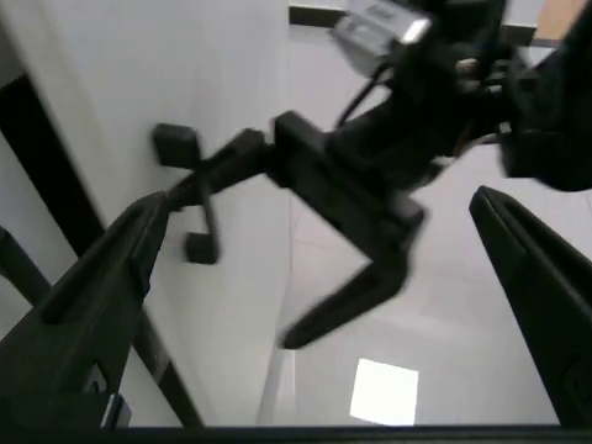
Q1. If you measured straight from the surface at (521, 241) to the surface at (353, 343) with a ruler, what would you get?
A1. 31.3 inches

Q2. Tell me the distance from the camera to the surface at (550, 276).
A2. 3.5 inches

Q3. The surface at (353, 343) is how far from the camera?
A3. 33.6 inches

Q4. how far is it the surface at (271, 101) to the surface at (258, 263)
A4. 9.2 inches

Q5. Hey, which is nearer the camera, the surface at (271, 101) or the surface at (521, 241)?
A5. the surface at (521, 241)

